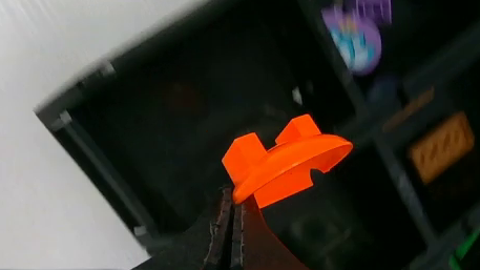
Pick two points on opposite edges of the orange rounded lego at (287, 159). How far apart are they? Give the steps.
Actual size ≈ 4.0 cm
Endpoints: (231, 179), (346, 139)
Size in pixels = √((346 − 231)² + (179 − 139)²) = 122 px
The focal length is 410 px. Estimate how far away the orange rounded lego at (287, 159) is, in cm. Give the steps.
Depth = focal length × actual size ÷ size in pixels = 410 × 4.0 ÷ 122 = 13.4 cm
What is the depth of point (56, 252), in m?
0.307
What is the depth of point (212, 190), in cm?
32.9
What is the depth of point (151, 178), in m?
0.315
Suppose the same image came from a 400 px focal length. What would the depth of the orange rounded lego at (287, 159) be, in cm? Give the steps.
Depth = focal length × actual size ÷ size in pixels = 400 × 4.0 ÷ 122 = 13.1 cm
